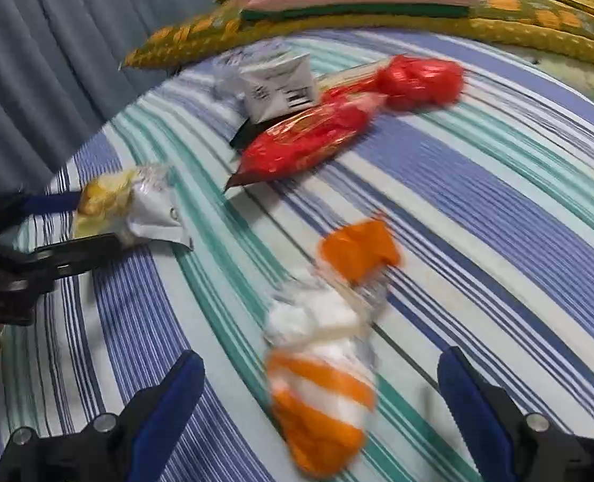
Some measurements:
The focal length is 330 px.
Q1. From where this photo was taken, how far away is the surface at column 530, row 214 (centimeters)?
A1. 15.6cm

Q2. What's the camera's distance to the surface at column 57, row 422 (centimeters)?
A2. 14.4cm

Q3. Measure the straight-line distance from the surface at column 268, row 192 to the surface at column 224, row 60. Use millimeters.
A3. 212mm

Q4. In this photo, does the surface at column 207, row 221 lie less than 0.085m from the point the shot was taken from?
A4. No

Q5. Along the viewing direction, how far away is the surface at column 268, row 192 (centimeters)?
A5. 21.3cm

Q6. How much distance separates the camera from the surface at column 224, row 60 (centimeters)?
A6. 32.0cm

